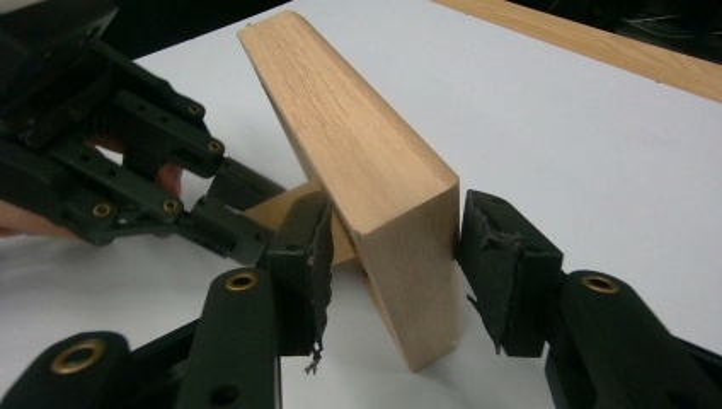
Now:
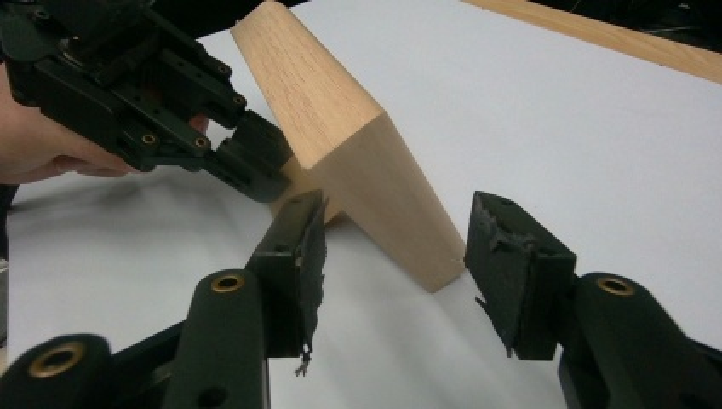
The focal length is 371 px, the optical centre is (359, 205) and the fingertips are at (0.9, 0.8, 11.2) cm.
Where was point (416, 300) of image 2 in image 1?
[403, 378]
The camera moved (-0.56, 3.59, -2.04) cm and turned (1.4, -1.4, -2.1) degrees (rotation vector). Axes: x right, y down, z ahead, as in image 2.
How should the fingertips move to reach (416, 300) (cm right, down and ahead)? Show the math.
Same point in image 1: (403, 378)
Lens distortion: small
Without the rotation = (403, 378) rotated by (-1.4, 1.4, 2.1) degrees = (406, 391)
Shift in y = 391 - 300 = 91 px
Pixels from centre = 391 - 205 = 186 px
Depth = (focal length * move down - pixels from centre * move ahead) / shift = (371 * 3.59 - 186 * (-2.04)) / 91 = (1331.89 - (-379.44)) / 91 = 1711.33 / 91 = 18.8 cm
Right of the camera = (x - centre x) * depth / focal length = (416 - 359) * 18.8 / 371 = 2.9 cm
Down from the camera = (y - centre y) * depth / focal length = (300 - 205) * 18.8 / 371 = 4.8 cm
From the fingertips = (right, down, depth) - fingertips = (2.9, 4.8, 18.8) - (0.9, 0.8, 11.2) = (2.0, 4.0, 7.6) cm
Is that point where the fingertips would close? no
